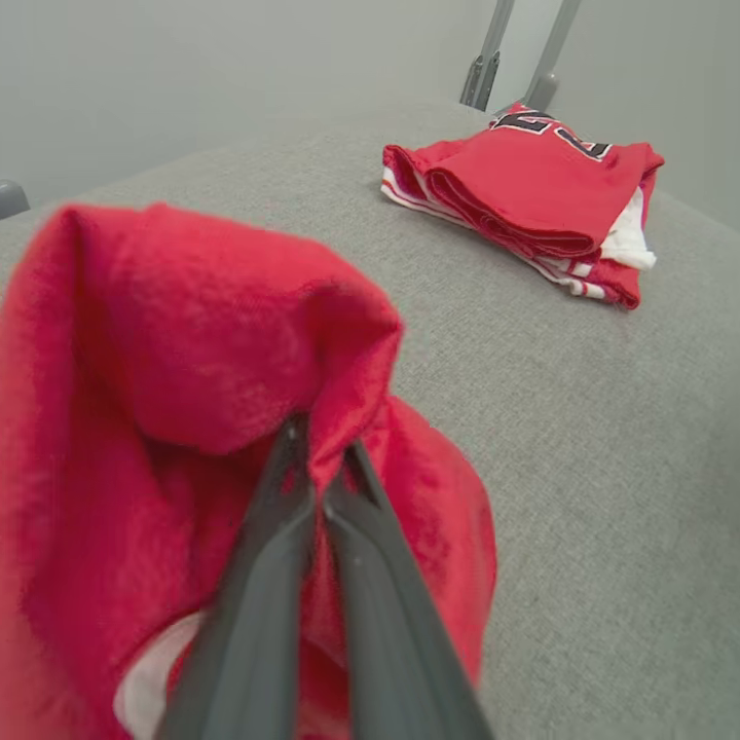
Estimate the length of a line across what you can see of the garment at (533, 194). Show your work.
Actual span ≈ 17.6 cm
Opposite edges: (385, 149), (640, 228)
Span in the image = √((640 - 385)² + (228 - 149)²) = 267 px
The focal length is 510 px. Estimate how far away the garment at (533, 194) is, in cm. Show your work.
Depth = focal length × actual span / span in the image = 510 × 17.6 / 267 = 33.6 cm
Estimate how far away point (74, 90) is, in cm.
53.3
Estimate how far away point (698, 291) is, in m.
0.34
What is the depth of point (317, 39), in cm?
73.2
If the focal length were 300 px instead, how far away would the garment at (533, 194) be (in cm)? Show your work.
Depth = focal length × actual span / span in the image = 300 × 17.6 / 267 = 19.8 cm
